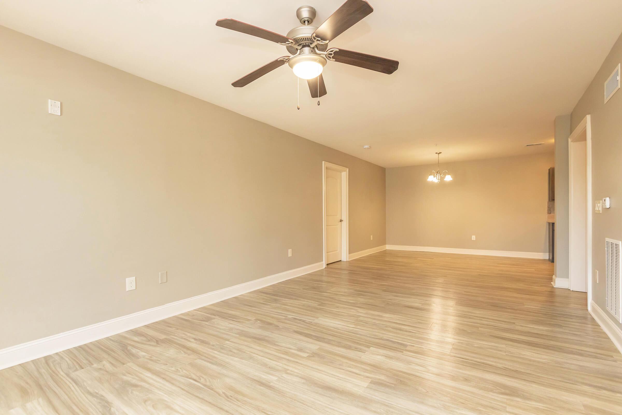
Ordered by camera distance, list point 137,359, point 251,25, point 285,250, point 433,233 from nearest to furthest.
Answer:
1. point 251,25
2. point 137,359
3. point 285,250
4. point 433,233

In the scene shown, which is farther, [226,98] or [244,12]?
[226,98]

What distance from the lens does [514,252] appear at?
7230mm

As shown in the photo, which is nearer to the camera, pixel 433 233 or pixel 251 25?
pixel 251 25

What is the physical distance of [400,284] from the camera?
15.2 feet

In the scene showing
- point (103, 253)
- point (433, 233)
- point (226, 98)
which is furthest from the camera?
point (433, 233)

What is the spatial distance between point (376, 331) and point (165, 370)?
1.72 meters

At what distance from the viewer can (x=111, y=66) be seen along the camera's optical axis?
2816 mm

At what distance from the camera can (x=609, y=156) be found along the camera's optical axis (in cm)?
263

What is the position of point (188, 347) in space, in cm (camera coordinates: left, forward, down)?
(100, 249, 113)

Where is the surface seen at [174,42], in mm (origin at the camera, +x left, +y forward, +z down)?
(1073, 2412, -1293)

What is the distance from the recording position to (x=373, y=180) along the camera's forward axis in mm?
8133

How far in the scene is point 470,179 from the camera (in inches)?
306

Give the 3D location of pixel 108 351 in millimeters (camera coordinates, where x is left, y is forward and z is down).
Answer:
(1600, 2424, 1136)

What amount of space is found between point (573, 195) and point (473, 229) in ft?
12.6

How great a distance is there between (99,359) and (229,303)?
1.52 meters

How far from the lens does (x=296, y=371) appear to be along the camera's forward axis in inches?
82.7

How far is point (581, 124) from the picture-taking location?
3.45 m

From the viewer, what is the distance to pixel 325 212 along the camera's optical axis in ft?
19.6

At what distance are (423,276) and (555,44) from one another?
3654mm

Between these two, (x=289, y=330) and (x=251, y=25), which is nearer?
(x=251, y=25)

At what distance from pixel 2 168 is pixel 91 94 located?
92 centimetres

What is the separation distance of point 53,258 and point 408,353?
2.87 m
